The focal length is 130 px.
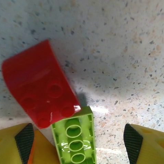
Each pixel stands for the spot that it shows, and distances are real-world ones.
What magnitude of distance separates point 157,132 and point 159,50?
61 millimetres

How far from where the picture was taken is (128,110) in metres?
0.121

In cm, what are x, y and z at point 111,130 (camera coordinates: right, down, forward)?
(2.8, 4.5, 12.6)

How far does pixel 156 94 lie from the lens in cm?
11.9

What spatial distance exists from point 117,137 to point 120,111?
32mm

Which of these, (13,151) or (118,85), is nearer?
(13,151)

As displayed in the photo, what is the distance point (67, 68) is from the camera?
93 millimetres

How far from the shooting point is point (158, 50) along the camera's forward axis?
102 millimetres

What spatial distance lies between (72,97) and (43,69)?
0.079ft

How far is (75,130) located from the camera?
4.16 inches

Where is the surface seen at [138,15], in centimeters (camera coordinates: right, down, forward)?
(3.8, -4.4, 8.9)

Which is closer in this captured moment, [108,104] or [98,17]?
[98,17]

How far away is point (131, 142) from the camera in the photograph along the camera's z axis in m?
0.083

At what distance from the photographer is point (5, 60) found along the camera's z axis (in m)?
0.081

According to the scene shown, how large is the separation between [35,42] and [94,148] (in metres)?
0.096

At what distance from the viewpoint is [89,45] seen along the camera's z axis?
90 millimetres

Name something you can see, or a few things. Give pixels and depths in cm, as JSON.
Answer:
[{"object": "red brick", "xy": [37, 95], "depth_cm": 7.7}, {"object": "upside-down green brick", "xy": [75, 140], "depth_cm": 10.6}]

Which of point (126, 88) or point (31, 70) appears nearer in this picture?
point (31, 70)
